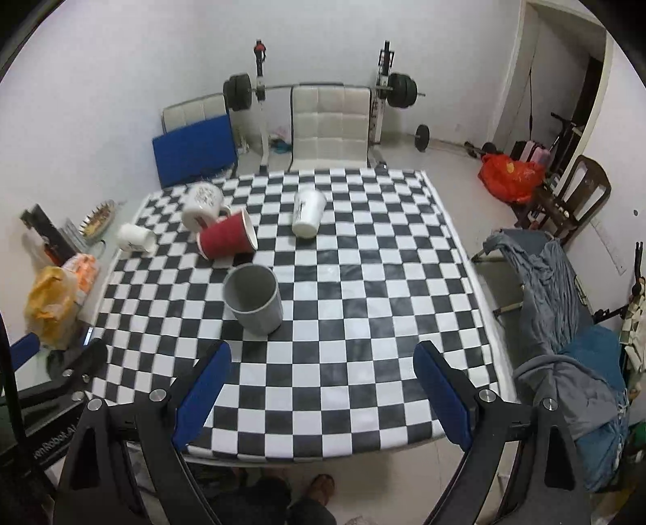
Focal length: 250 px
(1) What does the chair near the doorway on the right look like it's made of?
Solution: It looks like it is made of dark wood.
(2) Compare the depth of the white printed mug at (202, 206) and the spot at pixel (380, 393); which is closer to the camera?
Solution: The spot at pixel (380, 393), it seems.
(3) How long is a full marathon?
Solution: A marathon is about 42.2 kilometres long.
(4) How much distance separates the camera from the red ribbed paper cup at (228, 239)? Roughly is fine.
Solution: 464 millimetres or so.
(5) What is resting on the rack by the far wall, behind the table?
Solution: A barbell with weights.
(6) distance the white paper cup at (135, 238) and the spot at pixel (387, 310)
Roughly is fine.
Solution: ~593 millimetres
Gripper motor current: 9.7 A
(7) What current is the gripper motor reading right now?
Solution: 9.7 A
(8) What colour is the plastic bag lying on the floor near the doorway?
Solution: The bag is a bright red-orange.
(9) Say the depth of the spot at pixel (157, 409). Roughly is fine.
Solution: 61 millimetres, roughly.
